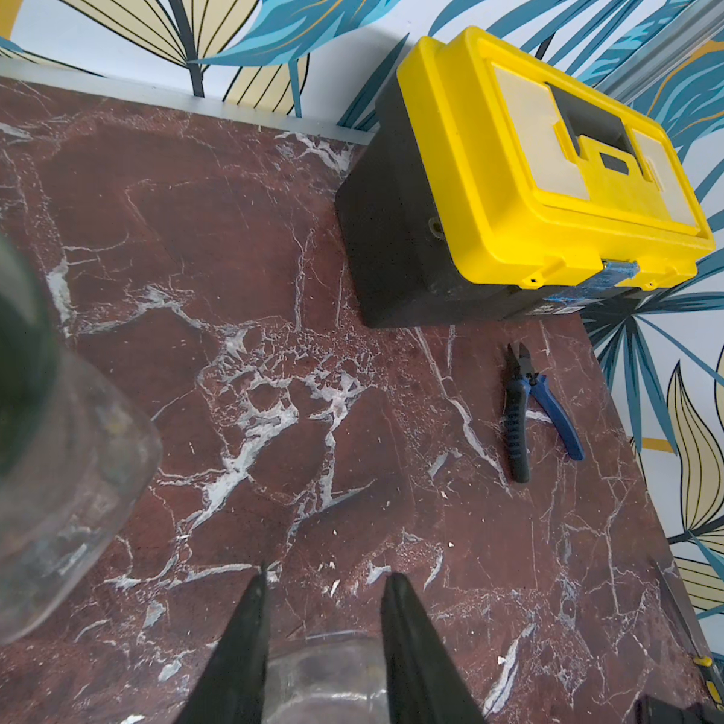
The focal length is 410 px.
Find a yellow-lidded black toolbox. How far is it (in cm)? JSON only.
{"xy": [515, 197], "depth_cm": 24.8}
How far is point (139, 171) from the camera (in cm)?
32.6
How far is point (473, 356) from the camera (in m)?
0.461
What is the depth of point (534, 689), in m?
0.368
